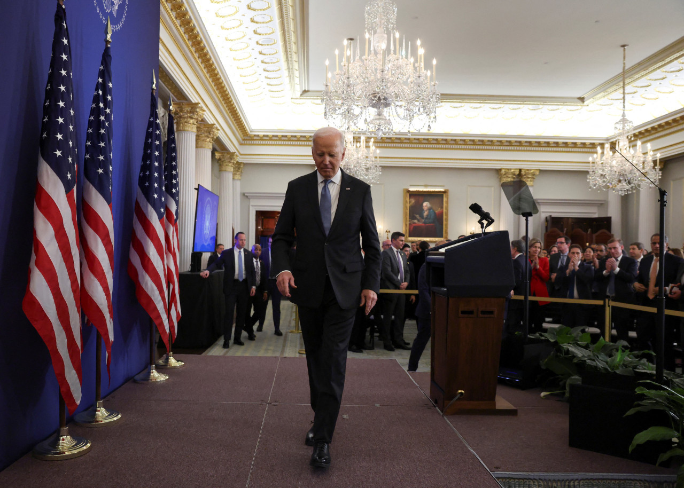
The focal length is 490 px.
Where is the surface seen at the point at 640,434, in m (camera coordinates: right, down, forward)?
(1.38, 0.89, 2.26)

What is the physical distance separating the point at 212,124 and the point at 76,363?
851 cm

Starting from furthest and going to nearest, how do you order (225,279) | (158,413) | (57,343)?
(225,279) → (158,413) → (57,343)

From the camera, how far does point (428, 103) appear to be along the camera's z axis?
7.48m

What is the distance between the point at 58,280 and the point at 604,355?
10.6ft

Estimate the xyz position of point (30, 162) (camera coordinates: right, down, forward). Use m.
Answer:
(-1.50, -0.39, 2.35)

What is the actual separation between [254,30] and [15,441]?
27.2 feet

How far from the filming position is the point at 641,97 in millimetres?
12703

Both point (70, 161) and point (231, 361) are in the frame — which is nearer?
point (70, 161)

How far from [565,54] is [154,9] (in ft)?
29.6

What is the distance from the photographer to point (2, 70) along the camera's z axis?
2.13m

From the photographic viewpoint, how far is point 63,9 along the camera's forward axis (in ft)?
7.77

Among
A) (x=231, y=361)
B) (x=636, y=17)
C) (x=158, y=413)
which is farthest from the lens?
(x=636, y=17)

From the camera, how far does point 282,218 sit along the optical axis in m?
2.55

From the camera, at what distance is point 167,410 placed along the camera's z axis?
2.98 metres

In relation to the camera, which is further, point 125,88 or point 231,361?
point 231,361

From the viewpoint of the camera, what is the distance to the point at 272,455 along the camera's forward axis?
2355mm

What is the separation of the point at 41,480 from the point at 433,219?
13.7 meters

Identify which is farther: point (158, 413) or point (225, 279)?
point (225, 279)

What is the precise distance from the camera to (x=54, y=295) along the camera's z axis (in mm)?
2264

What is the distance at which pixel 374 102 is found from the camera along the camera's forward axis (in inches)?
288

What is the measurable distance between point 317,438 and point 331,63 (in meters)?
9.98

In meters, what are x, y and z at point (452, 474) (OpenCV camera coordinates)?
(0.50, 1.04, 2.21)
